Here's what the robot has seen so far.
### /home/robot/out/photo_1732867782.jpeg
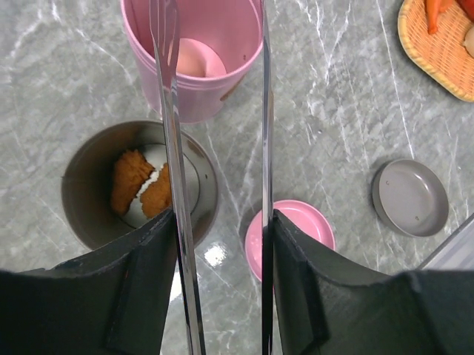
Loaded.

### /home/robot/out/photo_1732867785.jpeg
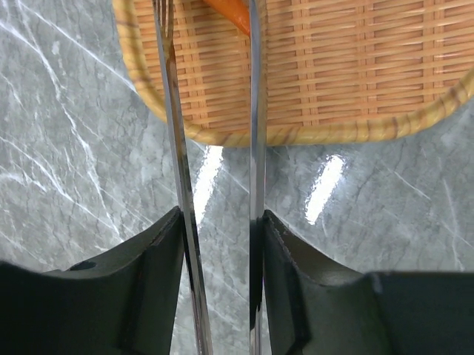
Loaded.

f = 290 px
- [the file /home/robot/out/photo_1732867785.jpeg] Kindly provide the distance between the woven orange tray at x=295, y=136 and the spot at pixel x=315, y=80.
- That's roughly 33 millimetres.
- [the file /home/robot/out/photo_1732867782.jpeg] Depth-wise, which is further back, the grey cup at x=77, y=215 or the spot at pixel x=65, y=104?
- the spot at pixel x=65, y=104
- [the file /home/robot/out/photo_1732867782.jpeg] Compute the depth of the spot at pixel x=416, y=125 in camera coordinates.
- 433 millimetres, roughly.
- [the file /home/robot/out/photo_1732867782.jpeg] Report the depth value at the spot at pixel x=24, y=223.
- The depth is 318 millimetres.
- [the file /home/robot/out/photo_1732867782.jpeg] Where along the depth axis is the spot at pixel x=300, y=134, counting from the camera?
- Looks like 391 millimetres.
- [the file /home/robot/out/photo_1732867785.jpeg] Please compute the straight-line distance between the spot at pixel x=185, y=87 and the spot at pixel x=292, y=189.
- They're about 98 millimetres apart.
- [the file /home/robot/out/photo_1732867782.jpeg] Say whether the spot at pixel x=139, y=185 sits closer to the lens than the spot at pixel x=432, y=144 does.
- yes
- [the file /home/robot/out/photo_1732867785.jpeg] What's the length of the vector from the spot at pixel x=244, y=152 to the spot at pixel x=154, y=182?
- Around 72 millimetres.
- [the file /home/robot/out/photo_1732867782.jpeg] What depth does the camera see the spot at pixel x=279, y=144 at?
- About 384 millimetres.
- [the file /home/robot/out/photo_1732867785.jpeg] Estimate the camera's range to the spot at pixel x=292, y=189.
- Looks like 202 millimetres.
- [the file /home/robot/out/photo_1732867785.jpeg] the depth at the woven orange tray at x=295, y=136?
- It's roughly 164 millimetres from the lens.
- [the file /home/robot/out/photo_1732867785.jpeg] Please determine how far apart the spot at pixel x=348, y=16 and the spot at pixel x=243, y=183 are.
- About 118 millimetres apart.
